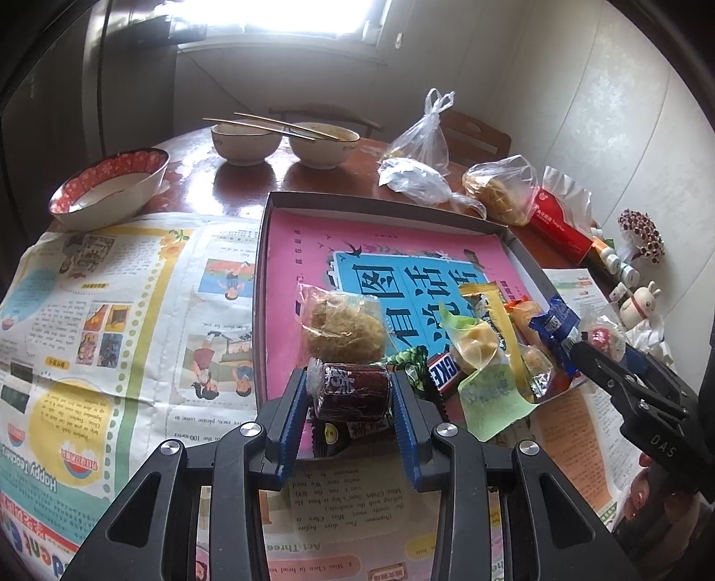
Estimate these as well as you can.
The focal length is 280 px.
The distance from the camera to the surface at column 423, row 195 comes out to 363mm.
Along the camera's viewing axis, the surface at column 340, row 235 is 266mm out.
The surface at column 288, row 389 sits 102mm from the camera.
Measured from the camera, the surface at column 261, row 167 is 373mm away.
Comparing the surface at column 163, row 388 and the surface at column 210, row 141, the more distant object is the surface at column 210, row 141.
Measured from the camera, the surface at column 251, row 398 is 158mm away.
